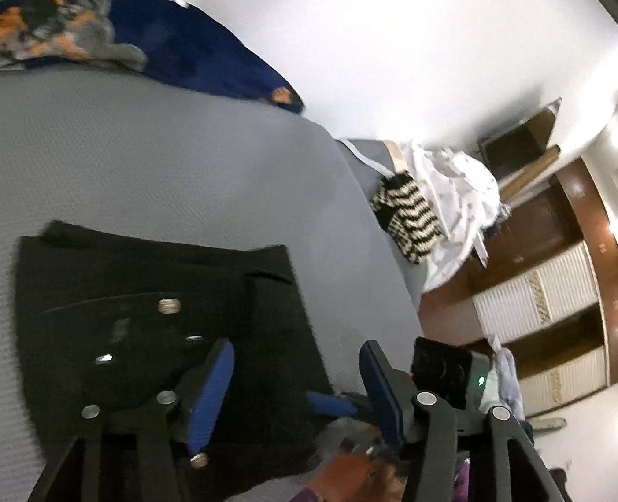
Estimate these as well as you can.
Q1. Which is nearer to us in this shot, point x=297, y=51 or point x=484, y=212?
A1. The closer one is point x=297, y=51.

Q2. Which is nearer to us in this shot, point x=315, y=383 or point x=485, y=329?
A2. The closer one is point x=315, y=383.

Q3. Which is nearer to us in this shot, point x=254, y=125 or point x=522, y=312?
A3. The closer one is point x=254, y=125.

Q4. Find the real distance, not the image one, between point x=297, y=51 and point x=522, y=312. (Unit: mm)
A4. Close to 4552 millimetres.

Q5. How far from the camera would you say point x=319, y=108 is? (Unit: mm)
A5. That's 669 millimetres.

